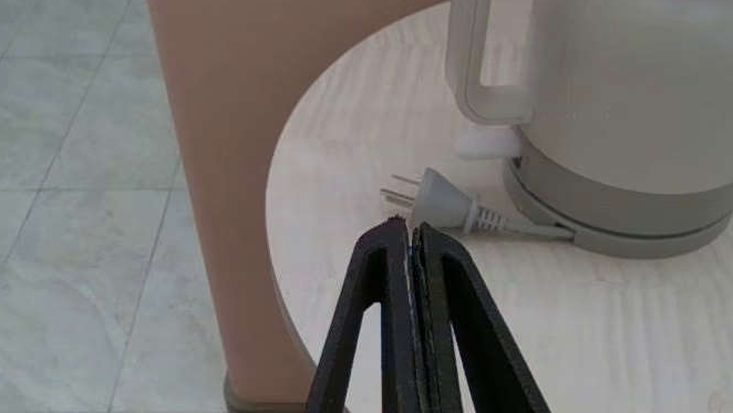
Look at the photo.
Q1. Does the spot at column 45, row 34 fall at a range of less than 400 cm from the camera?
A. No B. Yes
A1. B

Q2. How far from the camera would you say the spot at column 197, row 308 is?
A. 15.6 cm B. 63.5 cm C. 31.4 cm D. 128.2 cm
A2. D

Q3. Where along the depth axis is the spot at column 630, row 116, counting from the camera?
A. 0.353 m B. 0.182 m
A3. A

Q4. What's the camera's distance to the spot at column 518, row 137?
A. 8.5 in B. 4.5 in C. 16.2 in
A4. C

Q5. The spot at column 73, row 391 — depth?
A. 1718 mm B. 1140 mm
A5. B

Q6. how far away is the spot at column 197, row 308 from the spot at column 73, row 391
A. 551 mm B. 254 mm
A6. B

